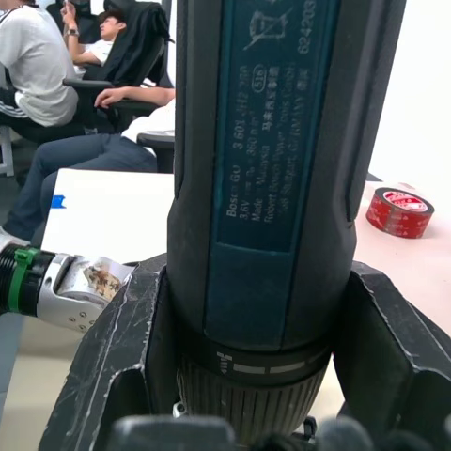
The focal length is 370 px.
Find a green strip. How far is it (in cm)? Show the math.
Position in the image: (23, 256)
Edges: (8, 307), (28, 248)
Apparent size = √((28 - 8)² + (307 - 248)²) = 62 px
True size ≈ 4.9 cm
Depth = focal length · true size / apparent size = 370 · 4.9 / 62 = 29.2 cm
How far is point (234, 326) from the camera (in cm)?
6.8
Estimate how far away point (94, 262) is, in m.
0.32
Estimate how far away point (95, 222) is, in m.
0.53
